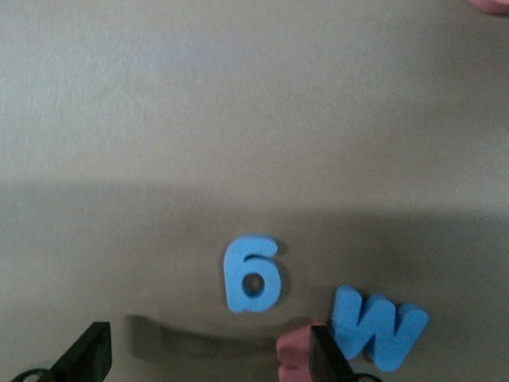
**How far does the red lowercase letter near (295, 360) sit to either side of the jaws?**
right: 3.9 cm

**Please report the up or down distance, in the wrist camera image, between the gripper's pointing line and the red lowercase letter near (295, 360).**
down: 0.2 cm

